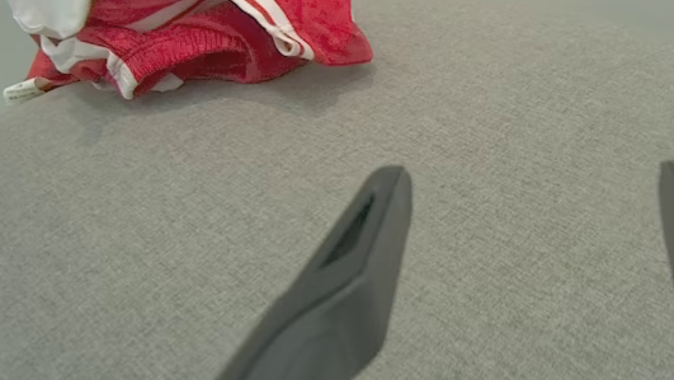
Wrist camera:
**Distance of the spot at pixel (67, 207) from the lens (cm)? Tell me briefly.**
It's about 35.3 cm away.

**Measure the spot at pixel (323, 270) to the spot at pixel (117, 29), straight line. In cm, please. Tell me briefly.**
Just about 34.6 cm.

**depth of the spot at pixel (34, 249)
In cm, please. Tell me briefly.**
Estimated at 33.2 cm.

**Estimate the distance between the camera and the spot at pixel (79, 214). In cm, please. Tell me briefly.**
The camera is 34.5 cm from the spot at pixel (79, 214).

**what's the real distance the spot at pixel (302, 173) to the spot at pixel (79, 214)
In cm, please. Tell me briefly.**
About 10.9 cm.

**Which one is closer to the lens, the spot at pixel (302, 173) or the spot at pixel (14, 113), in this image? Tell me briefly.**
The spot at pixel (302, 173) is closest.

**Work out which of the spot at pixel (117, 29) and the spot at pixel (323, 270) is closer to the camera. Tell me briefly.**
Should be the spot at pixel (323, 270).

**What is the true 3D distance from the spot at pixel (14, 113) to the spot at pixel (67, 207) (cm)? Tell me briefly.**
Looks like 14.4 cm.

